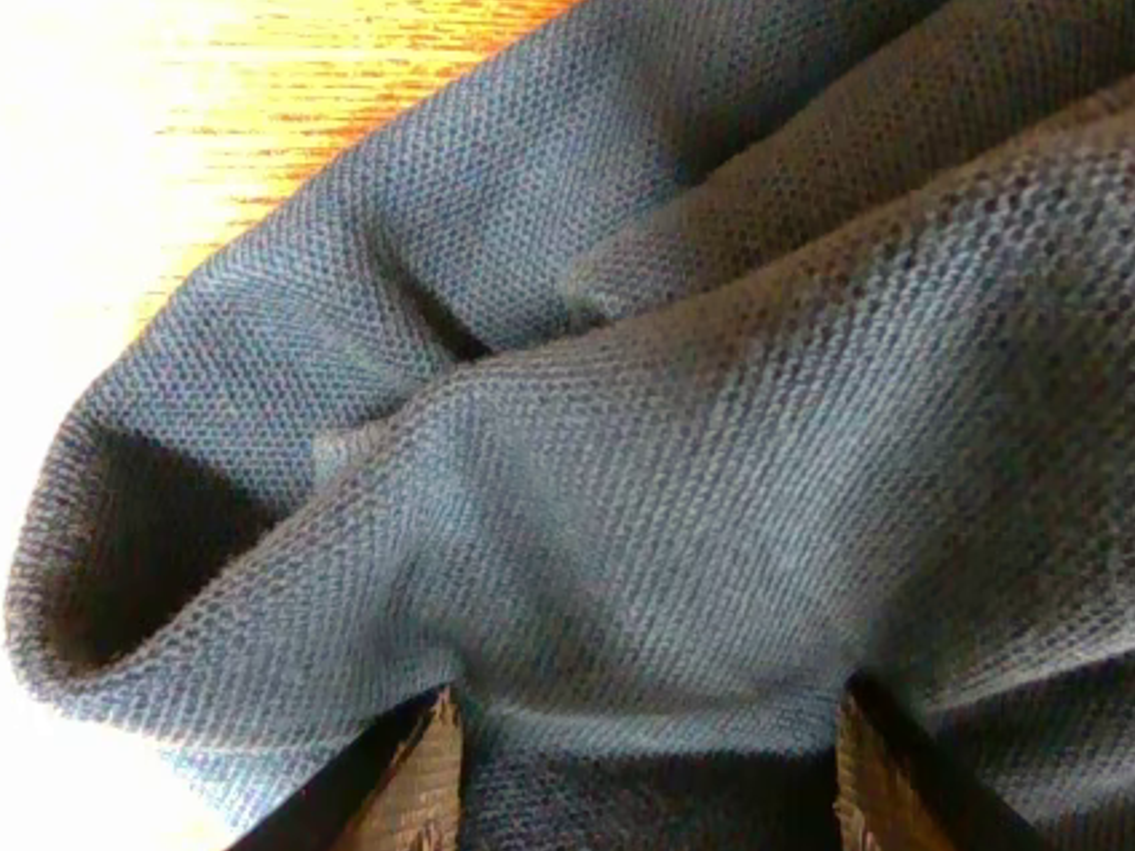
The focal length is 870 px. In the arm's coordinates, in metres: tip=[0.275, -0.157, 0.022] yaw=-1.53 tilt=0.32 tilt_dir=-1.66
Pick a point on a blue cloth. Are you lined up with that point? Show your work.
Blue cloth: at (871, 392)
Where the gripper would land: (648, 724)
Error right in the image ≈ 0.017 m
Error up in the image ≈ 0.041 m
Image right, in the arm's axes = (cos(yaw), sin(yaw)) = (cos(-1.53), sin(-1.53)) = (0.041, -0.999)
Image up, in the arm's axes = (-sin(yaw), cos(yaw)) = (0.999, 0.041)
Move = error right · image right + error up · image up = 0.017 · (0.041, -0.999) + 0.041 · (0.999, 0.041) = (0.042, -0.015) m
New position = tip + move = (0.275, -0.157) + (0.042, -0.015) = (0.317, -0.172) m
Distance to move = √(0.042² + (-0.015)²) = 0.045 m
Lined up (within 0.02 m)? 0.045 ≥ 0.02, so no
